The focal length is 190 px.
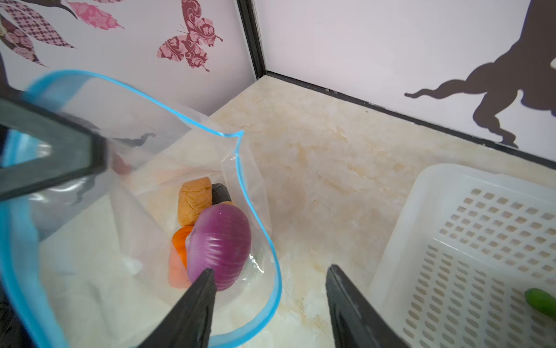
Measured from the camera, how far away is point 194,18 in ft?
1.654

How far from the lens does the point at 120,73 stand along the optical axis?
0.450 m

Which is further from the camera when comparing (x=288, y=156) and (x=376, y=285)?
(x=288, y=156)

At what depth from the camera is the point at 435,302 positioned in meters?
0.232

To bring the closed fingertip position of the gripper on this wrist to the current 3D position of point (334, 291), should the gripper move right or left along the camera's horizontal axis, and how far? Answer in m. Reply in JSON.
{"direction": "right", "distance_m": 0.029}

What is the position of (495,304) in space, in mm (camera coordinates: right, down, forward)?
(253, 146, 219)

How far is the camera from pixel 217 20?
545 millimetres

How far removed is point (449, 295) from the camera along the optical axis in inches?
9.15

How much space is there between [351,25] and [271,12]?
0.777 feet

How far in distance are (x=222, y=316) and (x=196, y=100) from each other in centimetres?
53.0

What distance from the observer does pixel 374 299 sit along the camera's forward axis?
0.541ft

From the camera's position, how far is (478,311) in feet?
0.718

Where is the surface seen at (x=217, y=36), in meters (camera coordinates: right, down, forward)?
(-0.151, -0.347, 0.563)

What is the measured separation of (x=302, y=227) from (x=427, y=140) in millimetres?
286

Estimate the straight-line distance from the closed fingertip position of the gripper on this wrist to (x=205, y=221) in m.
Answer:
0.100

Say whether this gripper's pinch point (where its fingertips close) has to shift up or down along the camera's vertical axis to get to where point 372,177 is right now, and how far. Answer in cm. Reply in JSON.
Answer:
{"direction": "up", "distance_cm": 2.9}

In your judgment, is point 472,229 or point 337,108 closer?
point 472,229

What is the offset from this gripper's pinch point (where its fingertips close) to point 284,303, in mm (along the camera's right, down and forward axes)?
(21, 125, 168)

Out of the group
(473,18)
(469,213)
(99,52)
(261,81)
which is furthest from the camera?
(261,81)

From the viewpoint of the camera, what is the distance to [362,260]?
27.4 centimetres

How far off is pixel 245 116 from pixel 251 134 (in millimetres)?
75

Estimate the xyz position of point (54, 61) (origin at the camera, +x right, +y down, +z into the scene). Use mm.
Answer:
(-417, -188, 376)

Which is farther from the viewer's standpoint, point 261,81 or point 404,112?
point 261,81

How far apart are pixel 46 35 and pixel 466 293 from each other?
0.750 metres

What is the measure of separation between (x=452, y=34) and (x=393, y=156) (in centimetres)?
20.5

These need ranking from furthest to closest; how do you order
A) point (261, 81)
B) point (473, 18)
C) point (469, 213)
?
point (261, 81), point (473, 18), point (469, 213)

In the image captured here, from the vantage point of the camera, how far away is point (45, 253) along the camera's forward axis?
0.395m
